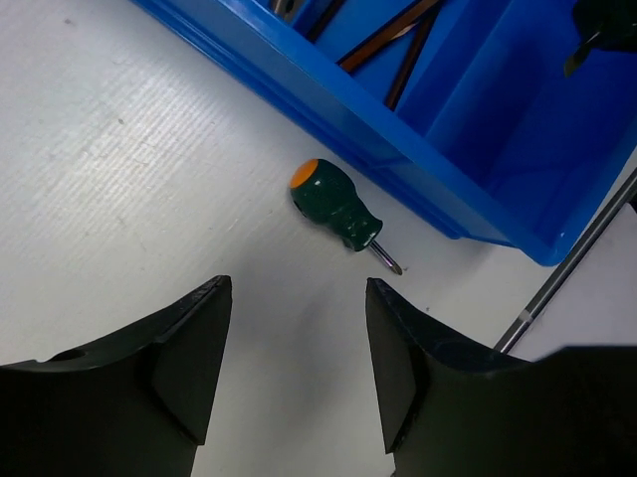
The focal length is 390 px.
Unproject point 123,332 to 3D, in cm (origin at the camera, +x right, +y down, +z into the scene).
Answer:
(-4.4, 2.1, 9.1)

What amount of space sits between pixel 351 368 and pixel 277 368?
52 millimetres

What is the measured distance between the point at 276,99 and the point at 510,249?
0.657ft

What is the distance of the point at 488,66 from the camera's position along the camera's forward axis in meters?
0.259

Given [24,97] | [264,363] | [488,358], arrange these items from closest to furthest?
[488,358] → [24,97] → [264,363]

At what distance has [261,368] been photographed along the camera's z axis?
0.816ft

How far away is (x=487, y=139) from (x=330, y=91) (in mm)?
158

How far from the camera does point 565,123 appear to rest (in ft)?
0.766

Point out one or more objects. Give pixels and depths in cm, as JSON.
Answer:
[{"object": "orange-capped green screwdriver", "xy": [333, 213], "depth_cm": 22.3}, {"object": "white table", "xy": [120, 160], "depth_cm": 21.3}]

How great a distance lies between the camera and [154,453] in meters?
0.080

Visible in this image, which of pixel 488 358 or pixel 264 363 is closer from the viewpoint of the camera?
pixel 488 358

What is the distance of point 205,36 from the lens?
0.202 m

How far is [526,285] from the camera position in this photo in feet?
0.974

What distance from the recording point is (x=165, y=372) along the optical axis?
0.085m

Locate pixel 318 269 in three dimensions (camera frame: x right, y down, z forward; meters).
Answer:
(0.004, 0.018, 0.250)

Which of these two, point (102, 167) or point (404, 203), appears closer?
point (102, 167)

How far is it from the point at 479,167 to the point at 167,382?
247 mm

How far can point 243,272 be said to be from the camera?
0.238m
